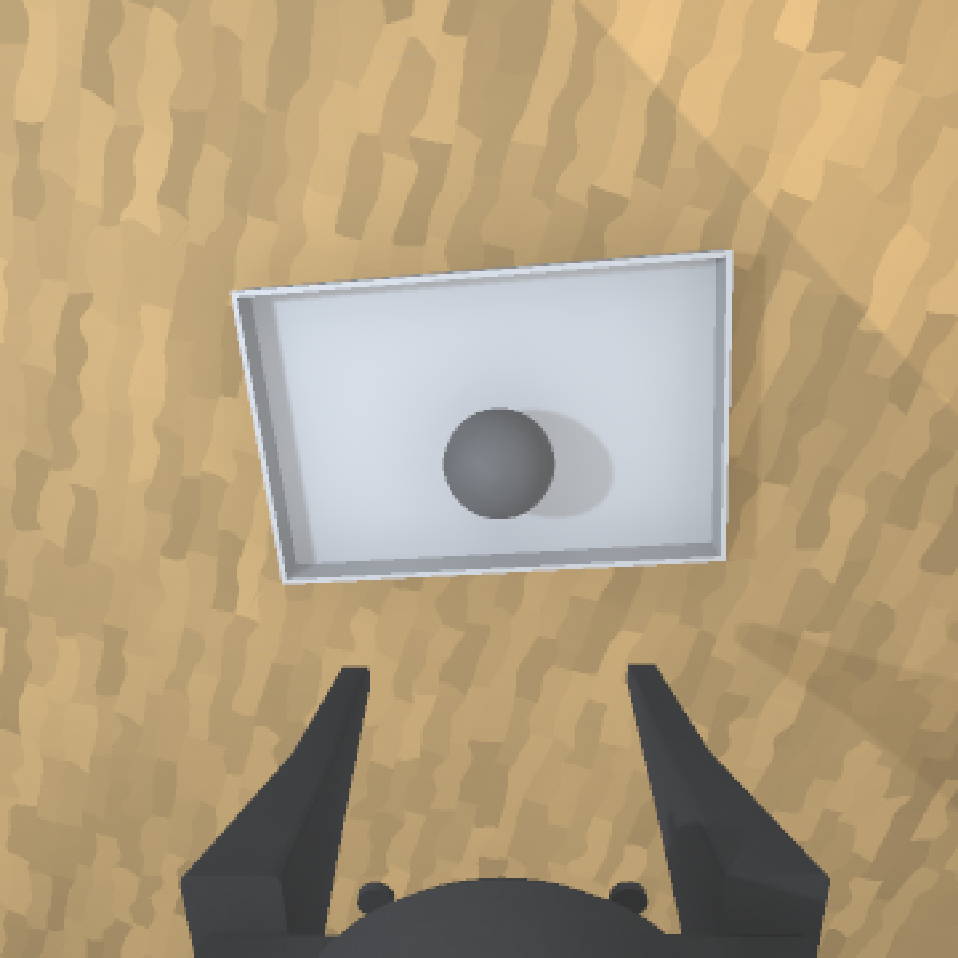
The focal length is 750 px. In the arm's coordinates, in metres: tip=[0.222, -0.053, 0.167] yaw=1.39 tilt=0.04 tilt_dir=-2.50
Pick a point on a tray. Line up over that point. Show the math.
Tray: at (461, 352)
Spot straight below the gripper: (504, 518)
Offset right in the image ≈ -0.018 m
Offset up in the image ≈ 0.059 m
Image right, in the arm's axes = (cos(yaw), sin(yaw)) = (cos(1.39), sin(1.39)) = (0.180, 0.984)
Image up, in the arm's axes = (-sin(yaw), cos(yaw)) = (-0.984, 0.180)
Move = offset right × image right + offset up × image up = -0.018 × (0.180, 0.984) + 0.059 × (-0.984, 0.180) = (-0.061, -0.007) m
New position = tip + move = (0.222, -0.053) + (-0.061, -0.007) = (0.161, -0.060) m
Length of the move = √((-0.061)² + (-0.007)²) = 0.061 m
Lined up before moving (within 0.02 m)? 0.061 ≥ 0.02, so no
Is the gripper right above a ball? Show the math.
Ball: at (498, 464)
Spot straight below the gripper: (504, 518)
Offset right in the image ≈ -0.003 m
Offset up in the image ≈ 0.025 m
Image right, in the arm's axes = (cos(yaw), sin(yaw)) = (cos(1.39), sin(1.39)) = (0.180, 0.984)
Image up, in the arm's axes = (-sin(yaw), cos(yaw)) = (-0.984, 0.180)
Move = offset right × image right + offset up × image up = -0.003 × (0.180, 0.984) + 0.025 × (-0.984, 0.180) = (-0.025, 0.002) m
New position = tip + move = (0.222, -0.053) + (-0.025, 0.002) = (0.197, -0.051) m
Length of the move = √((-0.025)² + 0.002²) = 0.025 m
Lined up (within 0.02 m)? 0.025 ≥ 0.02, so no
